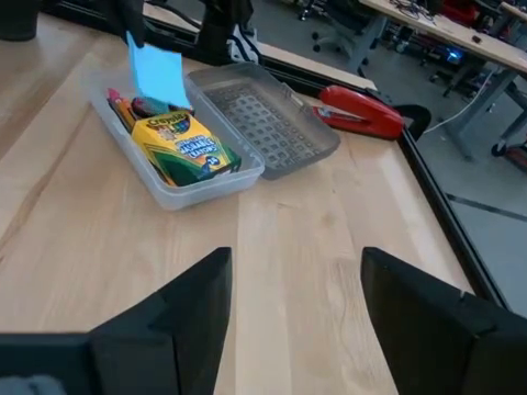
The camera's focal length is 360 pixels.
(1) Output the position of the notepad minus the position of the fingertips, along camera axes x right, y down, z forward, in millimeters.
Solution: (-127, -168, 282)
